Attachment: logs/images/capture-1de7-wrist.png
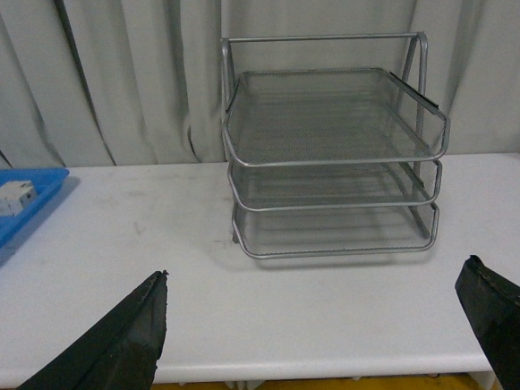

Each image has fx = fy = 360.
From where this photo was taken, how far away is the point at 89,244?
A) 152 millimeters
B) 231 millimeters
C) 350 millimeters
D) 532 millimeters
D
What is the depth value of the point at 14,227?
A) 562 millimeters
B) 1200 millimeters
A
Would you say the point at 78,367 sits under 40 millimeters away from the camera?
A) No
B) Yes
A
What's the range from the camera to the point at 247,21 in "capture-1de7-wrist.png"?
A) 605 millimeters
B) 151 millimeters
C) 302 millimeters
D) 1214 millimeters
A
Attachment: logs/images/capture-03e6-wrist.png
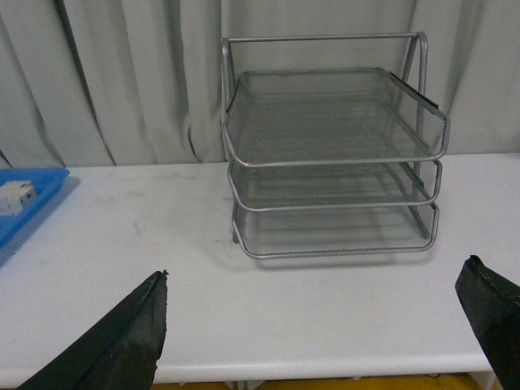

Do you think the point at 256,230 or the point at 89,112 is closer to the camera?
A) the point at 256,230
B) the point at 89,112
A
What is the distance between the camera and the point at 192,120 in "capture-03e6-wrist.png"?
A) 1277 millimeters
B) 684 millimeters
B
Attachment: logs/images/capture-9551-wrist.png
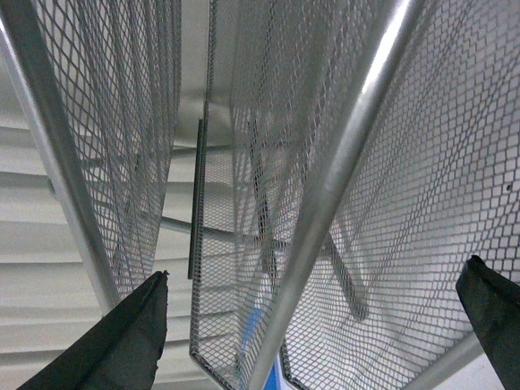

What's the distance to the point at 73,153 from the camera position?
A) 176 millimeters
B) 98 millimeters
B
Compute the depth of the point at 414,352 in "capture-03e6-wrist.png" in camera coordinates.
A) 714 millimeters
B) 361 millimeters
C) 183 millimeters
B
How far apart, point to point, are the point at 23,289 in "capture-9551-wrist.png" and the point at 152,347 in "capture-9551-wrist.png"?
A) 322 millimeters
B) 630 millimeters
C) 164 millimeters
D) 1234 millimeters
B
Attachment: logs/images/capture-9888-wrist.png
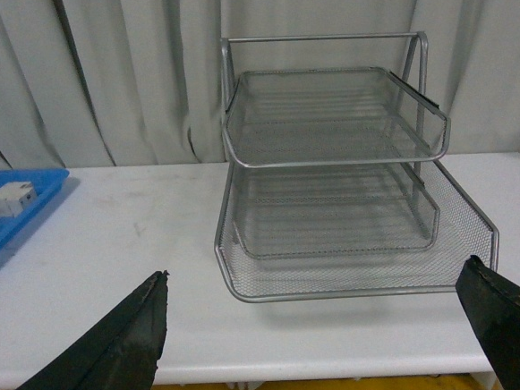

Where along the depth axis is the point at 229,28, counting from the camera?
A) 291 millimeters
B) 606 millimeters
B
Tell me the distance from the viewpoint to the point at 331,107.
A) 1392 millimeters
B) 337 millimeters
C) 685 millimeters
C
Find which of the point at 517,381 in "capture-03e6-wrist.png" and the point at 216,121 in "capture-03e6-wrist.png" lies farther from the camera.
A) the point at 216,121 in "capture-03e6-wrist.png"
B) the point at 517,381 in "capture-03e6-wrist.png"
A
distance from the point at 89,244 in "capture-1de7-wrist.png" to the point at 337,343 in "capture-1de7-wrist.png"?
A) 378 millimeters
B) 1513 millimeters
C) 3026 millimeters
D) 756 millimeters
A
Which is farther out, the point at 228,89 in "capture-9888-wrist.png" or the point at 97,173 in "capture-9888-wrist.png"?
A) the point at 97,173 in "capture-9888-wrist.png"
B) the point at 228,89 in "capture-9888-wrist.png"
A
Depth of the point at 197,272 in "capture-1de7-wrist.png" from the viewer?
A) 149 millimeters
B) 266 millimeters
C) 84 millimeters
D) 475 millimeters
D
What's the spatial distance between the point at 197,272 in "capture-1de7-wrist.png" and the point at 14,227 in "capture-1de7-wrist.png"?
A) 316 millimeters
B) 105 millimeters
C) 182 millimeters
A
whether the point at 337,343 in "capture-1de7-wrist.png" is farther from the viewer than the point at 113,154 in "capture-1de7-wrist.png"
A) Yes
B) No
B
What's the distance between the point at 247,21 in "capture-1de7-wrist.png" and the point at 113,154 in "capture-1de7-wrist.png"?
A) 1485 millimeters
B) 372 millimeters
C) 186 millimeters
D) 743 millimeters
B
